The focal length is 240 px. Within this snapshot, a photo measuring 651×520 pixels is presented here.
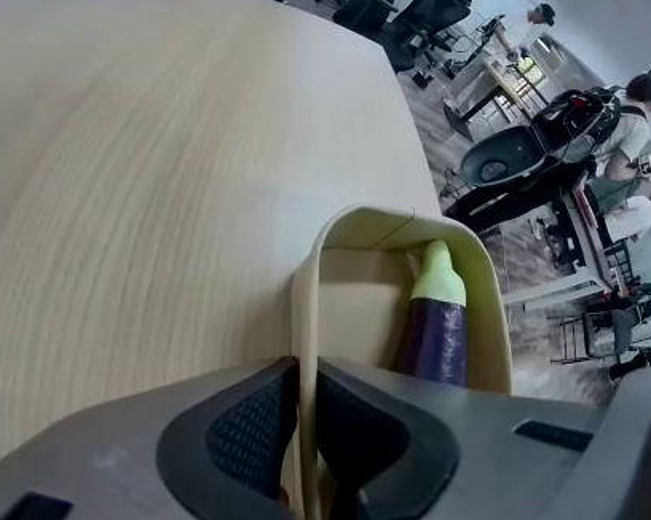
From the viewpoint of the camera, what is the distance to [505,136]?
1.018 meters

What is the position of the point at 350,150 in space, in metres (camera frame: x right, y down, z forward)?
(0.023, -0.093, 0.194)

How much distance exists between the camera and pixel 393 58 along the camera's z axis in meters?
1.234

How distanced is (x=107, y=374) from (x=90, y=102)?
178mm

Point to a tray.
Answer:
(321, 263)

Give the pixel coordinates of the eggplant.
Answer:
[433, 327]

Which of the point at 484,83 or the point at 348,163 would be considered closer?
the point at 348,163

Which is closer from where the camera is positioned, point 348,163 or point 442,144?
point 348,163

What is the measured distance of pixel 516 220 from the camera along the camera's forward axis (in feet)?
7.274

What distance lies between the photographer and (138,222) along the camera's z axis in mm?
102

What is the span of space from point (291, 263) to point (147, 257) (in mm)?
78

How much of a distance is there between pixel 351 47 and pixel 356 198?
0.295 m

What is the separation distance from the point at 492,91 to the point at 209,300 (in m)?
3.092

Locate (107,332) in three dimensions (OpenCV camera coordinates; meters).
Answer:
(-0.098, 0.036, 0.083)

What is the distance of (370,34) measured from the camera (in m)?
1.209

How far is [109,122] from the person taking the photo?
0.105 meters

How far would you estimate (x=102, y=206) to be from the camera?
0.095m

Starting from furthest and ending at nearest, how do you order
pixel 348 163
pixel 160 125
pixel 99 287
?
pixel 348 163
pixel 160 125
pixel 99 287

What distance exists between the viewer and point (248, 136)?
15.1cm
